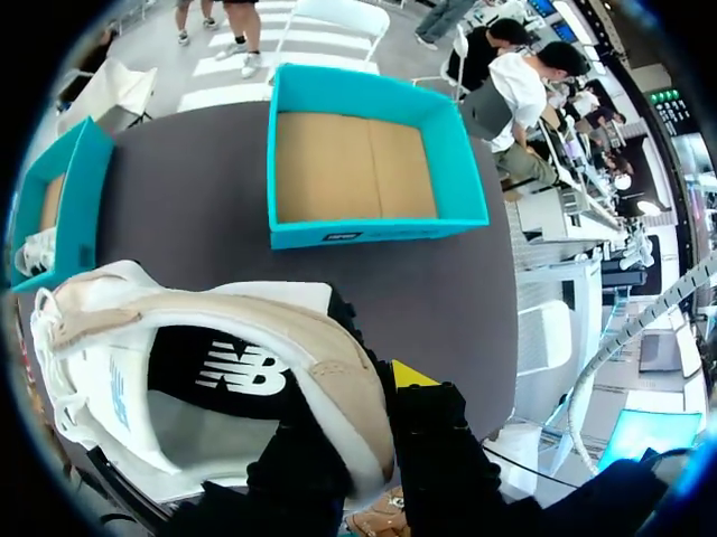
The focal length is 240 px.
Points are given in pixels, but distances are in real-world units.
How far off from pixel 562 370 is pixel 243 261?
396.6 cm

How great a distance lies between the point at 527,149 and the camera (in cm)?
106.1

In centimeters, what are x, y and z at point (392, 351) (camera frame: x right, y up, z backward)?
(3.6, -15.5, -45.8)

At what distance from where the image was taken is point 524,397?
1946 millimetres

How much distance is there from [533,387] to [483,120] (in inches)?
105.87

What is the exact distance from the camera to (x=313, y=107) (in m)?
0.385

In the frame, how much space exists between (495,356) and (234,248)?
27.74 inches

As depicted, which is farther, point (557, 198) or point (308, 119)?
point (557, 198)

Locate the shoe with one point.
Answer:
(169, 337)

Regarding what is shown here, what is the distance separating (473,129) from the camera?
3.463ft

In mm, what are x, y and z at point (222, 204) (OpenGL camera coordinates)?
(-265, 124, -335)

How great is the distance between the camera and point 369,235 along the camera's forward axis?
1.249 feet

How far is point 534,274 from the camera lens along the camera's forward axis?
1.447 metres

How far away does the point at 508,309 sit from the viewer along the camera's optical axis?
63.2 centimetres

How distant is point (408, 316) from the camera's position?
477mm

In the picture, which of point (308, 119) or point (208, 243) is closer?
point (208, 243)

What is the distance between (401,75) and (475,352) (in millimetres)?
2190

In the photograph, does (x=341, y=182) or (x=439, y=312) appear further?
(x=439, y=312)
